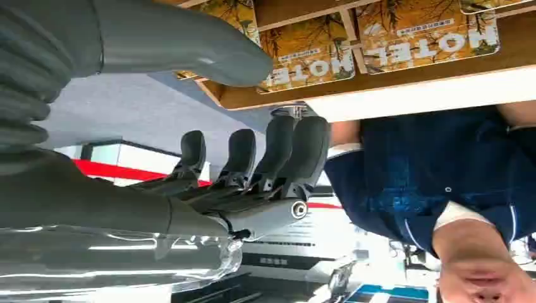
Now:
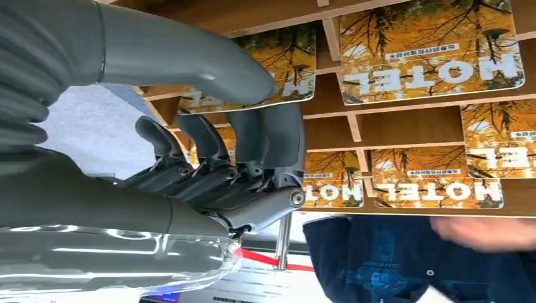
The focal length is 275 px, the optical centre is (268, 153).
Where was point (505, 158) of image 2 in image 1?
out of view
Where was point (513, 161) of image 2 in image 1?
out of view
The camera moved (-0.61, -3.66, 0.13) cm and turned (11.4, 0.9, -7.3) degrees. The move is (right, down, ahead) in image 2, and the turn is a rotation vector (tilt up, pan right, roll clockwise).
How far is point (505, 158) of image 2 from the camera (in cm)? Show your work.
In image 1: out of view, so can't triangulate
Depth ≈ 12.5 cm
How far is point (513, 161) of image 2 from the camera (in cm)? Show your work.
In image 1: out of view, so can't triangulate
Depth ≈ 12.4 cm
